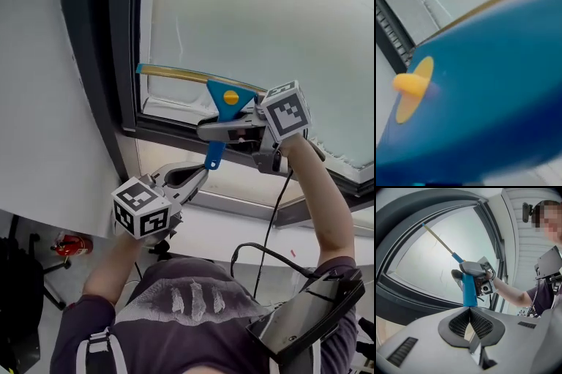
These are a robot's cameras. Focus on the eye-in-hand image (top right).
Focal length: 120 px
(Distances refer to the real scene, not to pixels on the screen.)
From pixel 421,27 to pixel 404,68 it is 9.1cm.
From pixel 411,38 to pixel 400,32 it is 2.3cm.
From pixel 376,17 to pixel 377,63 it is 11.4cm.
Pixel 411,38 lies at roughly 18.3cm from the camera.
Along the camera's viewing axis, pixel 404,68 is 21.9cm out.
From the look of it, pixel 377,63 is 22.0cm from the camera.
From where the picture was taken, pixel 400,32 is about 17.5cm away.
